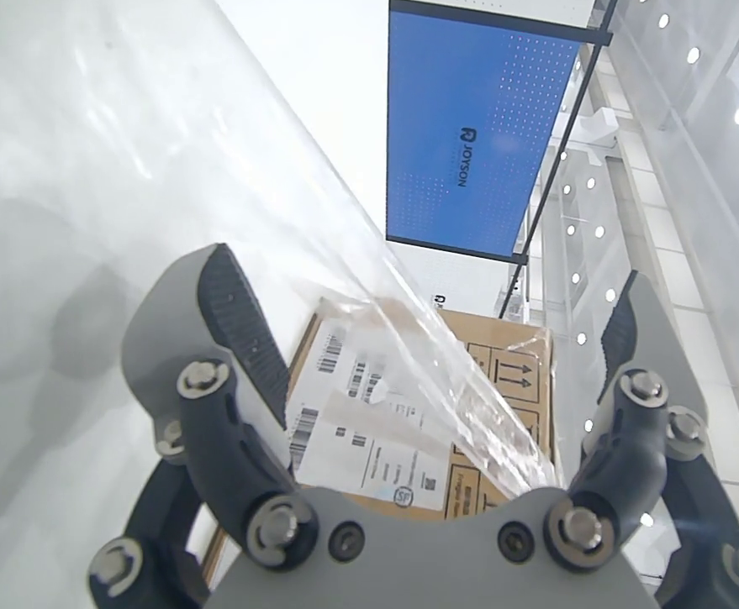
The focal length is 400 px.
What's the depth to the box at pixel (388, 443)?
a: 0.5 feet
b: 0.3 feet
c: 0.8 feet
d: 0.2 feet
c
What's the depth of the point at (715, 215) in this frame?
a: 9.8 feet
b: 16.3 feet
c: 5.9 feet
b
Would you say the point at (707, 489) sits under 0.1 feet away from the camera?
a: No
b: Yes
a
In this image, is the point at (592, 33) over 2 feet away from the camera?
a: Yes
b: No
a
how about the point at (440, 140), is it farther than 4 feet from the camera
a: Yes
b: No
a
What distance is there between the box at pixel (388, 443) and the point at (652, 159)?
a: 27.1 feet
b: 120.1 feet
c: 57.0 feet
a
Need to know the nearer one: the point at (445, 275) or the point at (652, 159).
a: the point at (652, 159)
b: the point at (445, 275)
b
